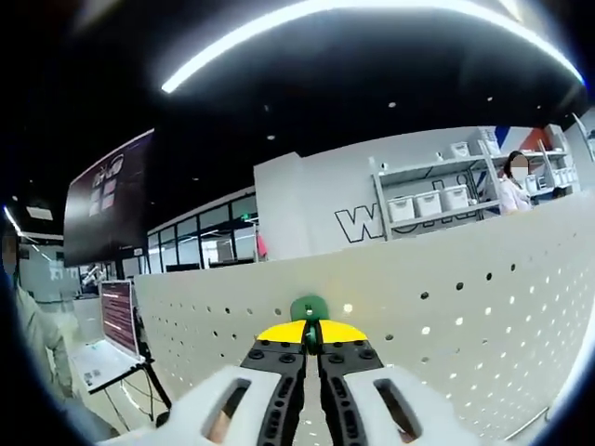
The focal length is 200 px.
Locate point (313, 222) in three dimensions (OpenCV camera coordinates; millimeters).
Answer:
(69, -79, 2704)

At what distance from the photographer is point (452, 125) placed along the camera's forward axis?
2109 mm

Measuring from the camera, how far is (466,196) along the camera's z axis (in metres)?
1.619

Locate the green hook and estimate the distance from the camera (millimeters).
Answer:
[309,308], 118 millimeters

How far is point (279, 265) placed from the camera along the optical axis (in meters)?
0.135

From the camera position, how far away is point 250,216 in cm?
368.8

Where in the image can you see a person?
(514, 186)

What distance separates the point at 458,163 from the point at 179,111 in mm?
3282

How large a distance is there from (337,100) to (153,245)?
18.898 ft

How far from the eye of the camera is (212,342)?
15.5cm

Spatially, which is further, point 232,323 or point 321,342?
point 232,323

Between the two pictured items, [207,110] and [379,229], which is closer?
[207,110]

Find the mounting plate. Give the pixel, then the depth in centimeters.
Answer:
(446, 334), 9.5 centimeters

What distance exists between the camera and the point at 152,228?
175.80 inches

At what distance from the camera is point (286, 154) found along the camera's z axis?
2.854 meters

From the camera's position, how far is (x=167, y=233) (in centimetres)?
443.8

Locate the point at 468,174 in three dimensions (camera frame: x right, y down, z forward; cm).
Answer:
(222.8, -75.8, 200.9)

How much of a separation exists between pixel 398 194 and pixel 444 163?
2.573 ft

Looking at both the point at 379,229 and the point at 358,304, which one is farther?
the point at 379,229

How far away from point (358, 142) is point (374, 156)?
364mm

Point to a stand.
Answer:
[119,378]
